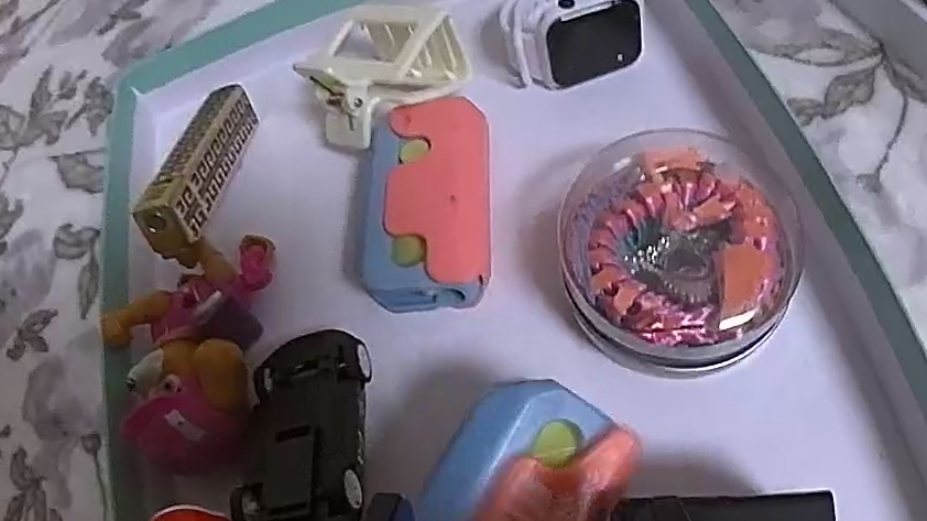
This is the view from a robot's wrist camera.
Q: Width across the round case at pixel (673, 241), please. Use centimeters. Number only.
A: 6.6
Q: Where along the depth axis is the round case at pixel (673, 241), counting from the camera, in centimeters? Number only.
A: 18.0
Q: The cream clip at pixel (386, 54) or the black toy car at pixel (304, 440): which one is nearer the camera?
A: black toy car
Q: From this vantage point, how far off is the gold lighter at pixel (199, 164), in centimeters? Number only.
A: 20.3
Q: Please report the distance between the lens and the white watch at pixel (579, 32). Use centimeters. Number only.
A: 21.4
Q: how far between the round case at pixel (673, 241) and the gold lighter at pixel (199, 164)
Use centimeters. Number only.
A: 15.3
